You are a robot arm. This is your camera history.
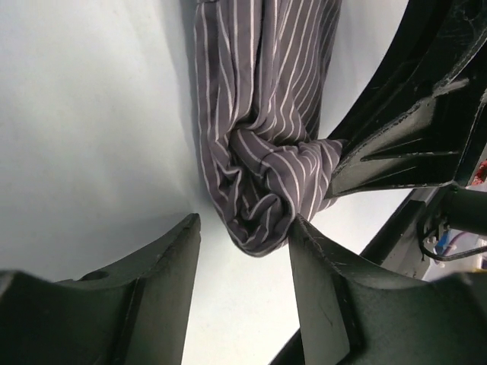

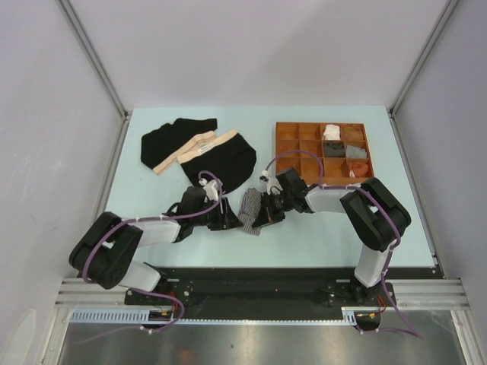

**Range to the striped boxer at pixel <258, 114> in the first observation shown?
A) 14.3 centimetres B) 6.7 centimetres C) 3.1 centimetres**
A

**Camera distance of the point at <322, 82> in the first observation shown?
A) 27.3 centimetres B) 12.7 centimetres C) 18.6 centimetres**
C

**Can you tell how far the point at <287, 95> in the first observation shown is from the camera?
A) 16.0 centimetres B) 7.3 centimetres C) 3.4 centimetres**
A

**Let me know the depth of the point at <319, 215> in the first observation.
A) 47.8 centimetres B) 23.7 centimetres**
B

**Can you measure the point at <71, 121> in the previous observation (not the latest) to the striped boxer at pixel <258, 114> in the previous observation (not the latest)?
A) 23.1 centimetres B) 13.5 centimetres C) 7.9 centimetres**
C

